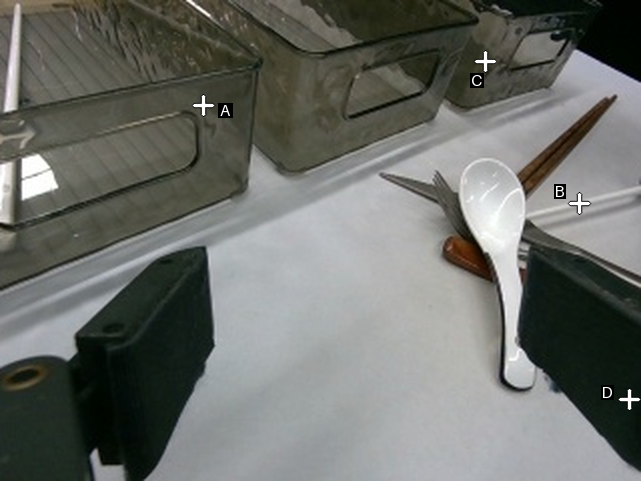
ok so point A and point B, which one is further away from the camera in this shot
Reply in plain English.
Of point A and point B, the camera is farther from point B.
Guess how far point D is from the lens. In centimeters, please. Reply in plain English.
In camera coordinates, point D has a depth of 6.9 centimeters.
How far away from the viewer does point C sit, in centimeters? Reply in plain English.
The scene depth at point C is 31.9 centimeters.
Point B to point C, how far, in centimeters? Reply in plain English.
distance from point B to point C is roughly 12.4 centimeters
